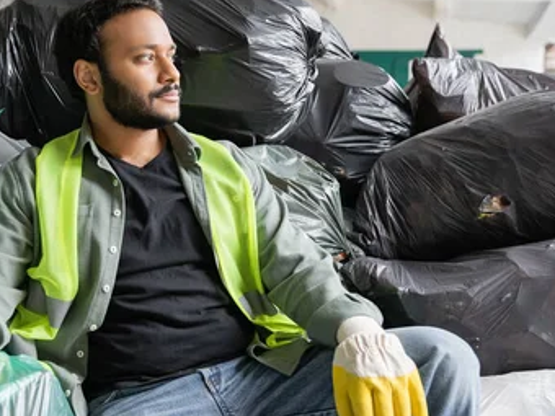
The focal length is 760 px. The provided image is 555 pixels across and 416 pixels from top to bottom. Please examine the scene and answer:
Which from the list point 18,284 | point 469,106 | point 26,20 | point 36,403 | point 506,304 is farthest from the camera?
point 469,106

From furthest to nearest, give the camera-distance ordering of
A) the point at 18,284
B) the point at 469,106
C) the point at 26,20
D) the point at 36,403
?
the point at 469,106 → the point at 26,20 → the point at 18,284 → the point at 36,403

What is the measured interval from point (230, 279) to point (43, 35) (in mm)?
1029

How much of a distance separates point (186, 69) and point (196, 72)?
0.03 meters

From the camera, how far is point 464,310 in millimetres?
1801

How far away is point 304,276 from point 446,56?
1611mm

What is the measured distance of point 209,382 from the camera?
1.40 m

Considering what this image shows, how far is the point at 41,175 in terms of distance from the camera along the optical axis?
1479 millimetres

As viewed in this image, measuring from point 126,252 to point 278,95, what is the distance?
0.78 m

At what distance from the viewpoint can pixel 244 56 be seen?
202 cm

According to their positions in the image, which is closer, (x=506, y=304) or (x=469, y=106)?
(x=506, y=304)

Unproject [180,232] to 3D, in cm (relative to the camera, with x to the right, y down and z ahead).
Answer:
(-20, 5, 153)

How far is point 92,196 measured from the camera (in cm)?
149

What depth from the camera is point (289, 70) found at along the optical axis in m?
2.10

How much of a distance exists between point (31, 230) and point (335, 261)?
2.90 ft

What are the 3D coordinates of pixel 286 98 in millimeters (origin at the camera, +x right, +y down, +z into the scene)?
(23, -301, 2112)

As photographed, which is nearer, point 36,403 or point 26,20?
point 36,403

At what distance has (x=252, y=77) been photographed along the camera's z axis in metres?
2.04

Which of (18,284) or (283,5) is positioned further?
(283,5)

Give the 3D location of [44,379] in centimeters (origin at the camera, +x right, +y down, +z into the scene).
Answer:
(-39, 29, 123)

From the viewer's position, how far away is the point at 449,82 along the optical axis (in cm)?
257

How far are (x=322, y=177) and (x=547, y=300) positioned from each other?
28.3 inches

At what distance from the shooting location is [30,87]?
209 centimetres
